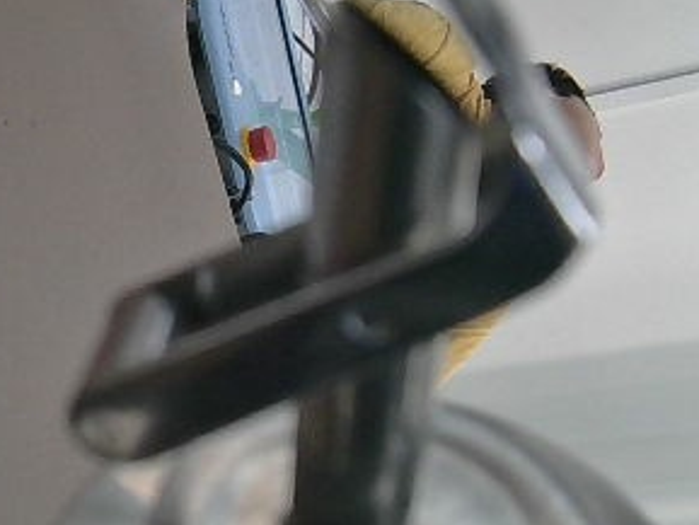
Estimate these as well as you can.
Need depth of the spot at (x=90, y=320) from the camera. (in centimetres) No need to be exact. 47 centimetres
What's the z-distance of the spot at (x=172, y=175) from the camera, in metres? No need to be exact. 0.58 metres
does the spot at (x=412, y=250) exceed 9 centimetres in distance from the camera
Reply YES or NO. YES
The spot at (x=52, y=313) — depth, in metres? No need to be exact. 0.44 metres
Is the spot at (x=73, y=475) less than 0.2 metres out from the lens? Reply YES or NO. NO
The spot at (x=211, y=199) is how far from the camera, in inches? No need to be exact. 25 inches
